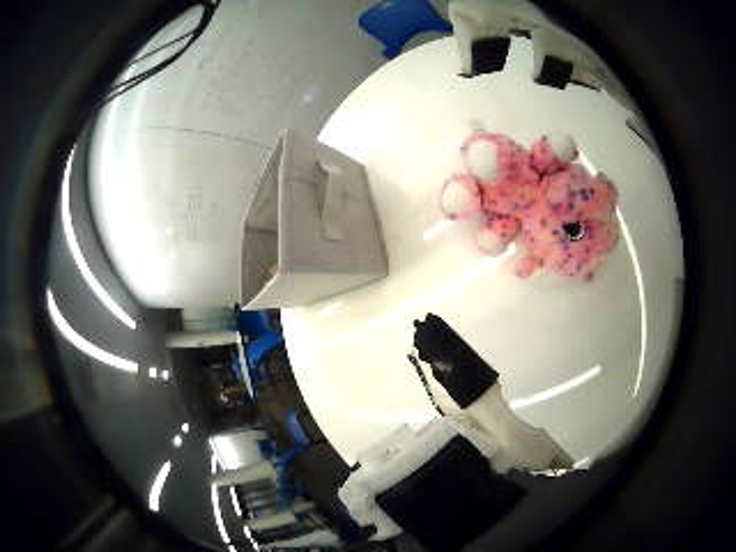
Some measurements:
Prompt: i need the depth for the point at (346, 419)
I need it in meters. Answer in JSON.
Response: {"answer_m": 0.318}

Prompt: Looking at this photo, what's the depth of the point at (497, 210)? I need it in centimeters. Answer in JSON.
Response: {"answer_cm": 12.1}

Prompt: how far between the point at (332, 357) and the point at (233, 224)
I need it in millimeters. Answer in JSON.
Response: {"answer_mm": 2230}

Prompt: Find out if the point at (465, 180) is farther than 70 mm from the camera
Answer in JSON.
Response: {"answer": true}

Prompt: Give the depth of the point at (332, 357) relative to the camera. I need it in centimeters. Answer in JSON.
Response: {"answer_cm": 35.5}

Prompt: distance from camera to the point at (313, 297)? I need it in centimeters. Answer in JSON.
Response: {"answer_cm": 33.0}

